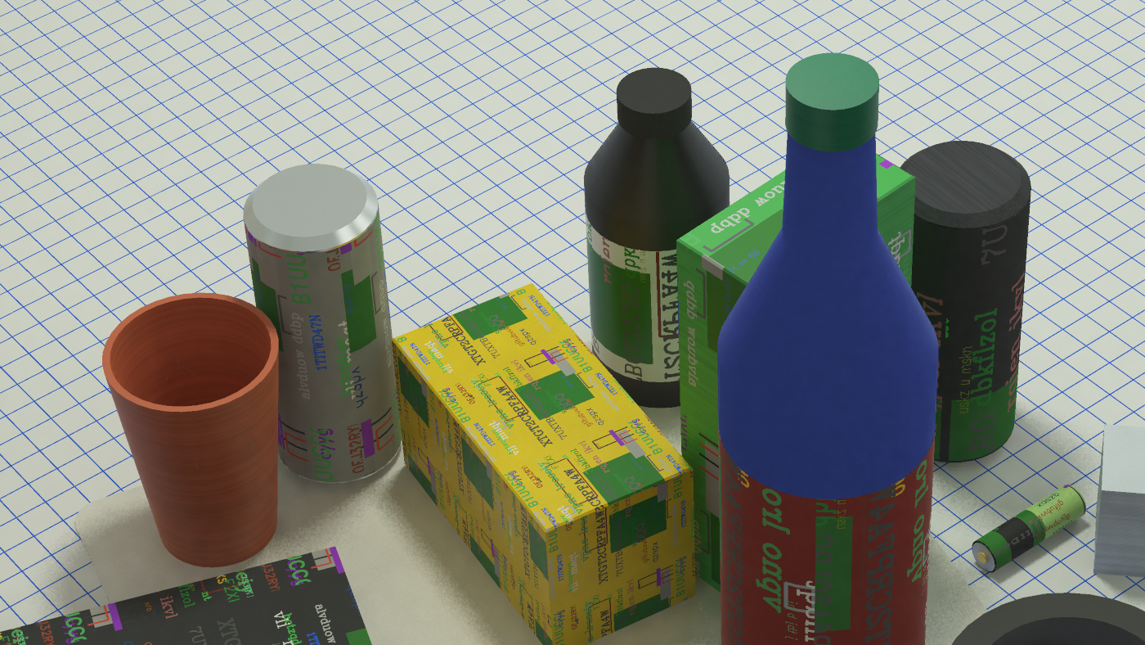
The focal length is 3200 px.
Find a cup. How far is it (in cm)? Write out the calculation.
Position in the image: (206, 445)
Endpoints: (190, 293), (190, 563)
Size in the image = 563 − 293 = 270 px
Physical size ≈ 11.0 cm
Depth = focal length × physical size ÷ size in the image = 3200 × 11.0 ÷ 270 = 130.4 cm
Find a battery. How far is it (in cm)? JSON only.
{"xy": [1029, 528], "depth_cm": 127.4}
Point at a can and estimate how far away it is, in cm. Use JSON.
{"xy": [972, 287], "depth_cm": 125.3}
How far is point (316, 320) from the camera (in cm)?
126.1
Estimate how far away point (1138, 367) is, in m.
1.360
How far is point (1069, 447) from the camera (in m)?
1.326
